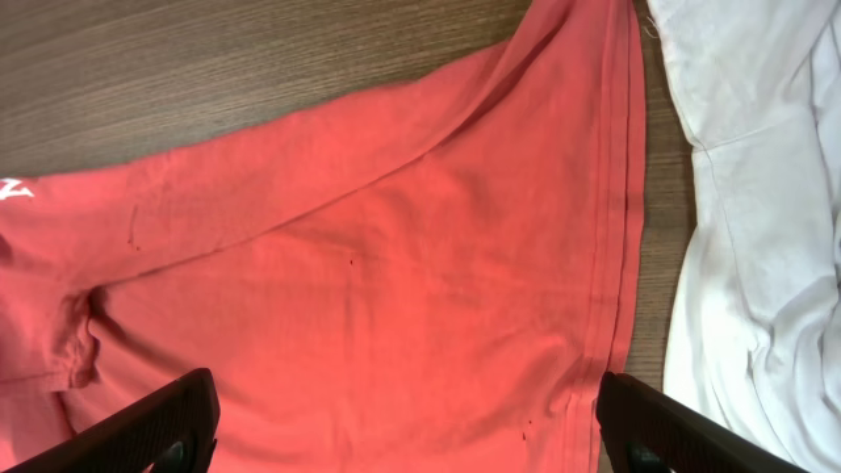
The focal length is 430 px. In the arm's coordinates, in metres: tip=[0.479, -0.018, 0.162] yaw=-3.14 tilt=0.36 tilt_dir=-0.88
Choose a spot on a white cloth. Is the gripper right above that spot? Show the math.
White cloth: at (752, 50)
Spot straight below the gripper: (483, 251)
Offset right in the image ≈ 0.123 m
Offset up in the image ≈ 0.106 m
Image right, in the arm's axes = (cos(yaw), sin(yaw)) = (cos(-3.14), sin(-3.14)) = (-1.000, -0.002)
Image up, in the arm's axes = (-sin(yaw), cos(yaw)) = (0.002, -1.000)
Move = offset right × image right + offset up × image up = 0.123 × (-1.000, -0.002) + 0.106 × (0.002, -1.000) = (-0.123, -0.106) m
Target = tip + move = (0.479, -0.018) + (-0.123, -0.106) = (0.356, -0.124) m
Length of the move = √((-0.123)² + (-0.106)²) = 0.162 m
Lined up (within 0.02 m)? 0.162 ≥ 0.02, so no
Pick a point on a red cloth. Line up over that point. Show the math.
Red cloth: at (369, 255)
Spot straight below the gripper: (483, 251)
Offset right in the image ≈ -0.074 m
Offset up in the image ≈ -0.008 m
Image right, in the arm's axes = (cos(yaw), sin(yaw)) = (cos(-3.14), sin(-3.14)) = (-1.000, -0.002)
Image up, in the arm's axes = (-sin(yaw), cos(yaw)) = (0.002, -1.000)
Move = offset right × image right + offset up × image up = -0.074 × (-1.000, -0.002) + (-0.008) × (0.002, -1.000) = (0.074, 0.008) m
Target = tip + move = (0.479, -0.018) + (0.074, 0.008) = (0.553, -0.010) m
Length of the move = √(0.074² + 0.008²) = 0.074 m
Lined up already (within 0.02 m)? 0.074 ≥ 0.02, so no
